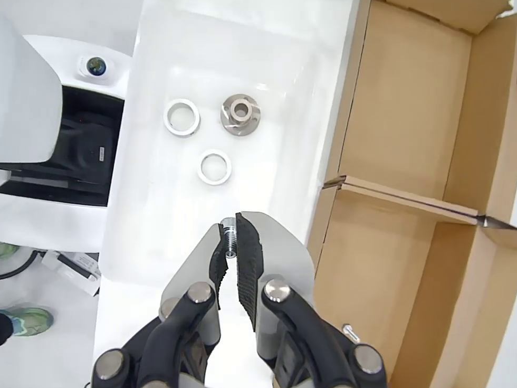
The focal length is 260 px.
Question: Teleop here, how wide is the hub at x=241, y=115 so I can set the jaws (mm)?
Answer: about 56 mm

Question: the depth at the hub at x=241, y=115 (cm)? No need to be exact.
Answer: about 35 cm

